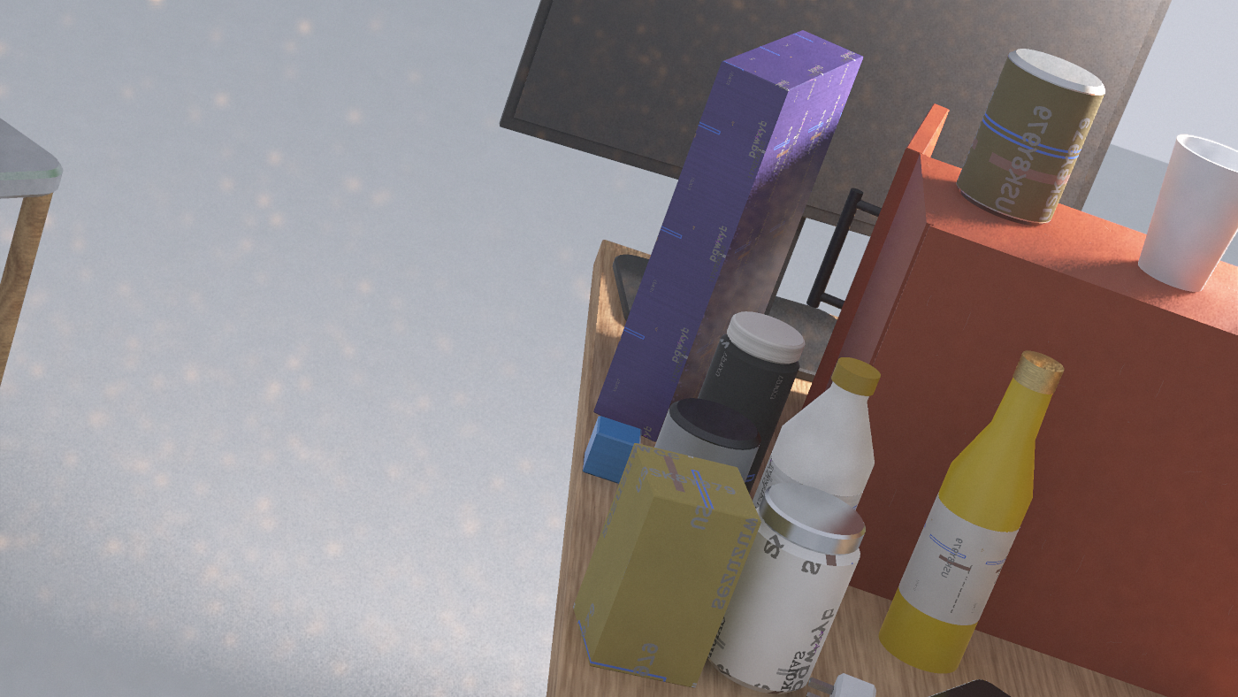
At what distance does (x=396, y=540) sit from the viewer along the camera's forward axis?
320.4 centimetres

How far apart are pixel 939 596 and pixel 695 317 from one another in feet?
1.036

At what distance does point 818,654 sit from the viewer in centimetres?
168.9

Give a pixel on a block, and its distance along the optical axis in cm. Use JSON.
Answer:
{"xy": [609, 448], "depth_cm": 189.3}

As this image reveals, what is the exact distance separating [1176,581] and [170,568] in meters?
1.432

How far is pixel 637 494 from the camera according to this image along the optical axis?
1.624m

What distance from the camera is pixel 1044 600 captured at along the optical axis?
186.8cm

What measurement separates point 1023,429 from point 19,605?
55.07 inches

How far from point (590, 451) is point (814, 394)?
22.0 cm

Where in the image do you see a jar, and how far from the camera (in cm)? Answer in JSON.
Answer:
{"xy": [788, 589], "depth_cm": 164.6}

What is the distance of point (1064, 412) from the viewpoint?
1.817 metres

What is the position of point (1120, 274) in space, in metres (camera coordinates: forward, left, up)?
(1.828, -0.355, 0.052)

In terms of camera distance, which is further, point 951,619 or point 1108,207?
point 1108,207

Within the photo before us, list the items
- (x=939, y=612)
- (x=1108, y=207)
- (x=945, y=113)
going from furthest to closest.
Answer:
(x=1108, y=207), (x=945, y=113), (x=939, y=612)

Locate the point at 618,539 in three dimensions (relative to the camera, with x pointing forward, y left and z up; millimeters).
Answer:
(1639, 0, -121)

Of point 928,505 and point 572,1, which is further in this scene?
point 572,1

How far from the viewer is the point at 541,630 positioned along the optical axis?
311.8 cm

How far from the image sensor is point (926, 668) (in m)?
1.789

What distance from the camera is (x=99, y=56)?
14.750 ft
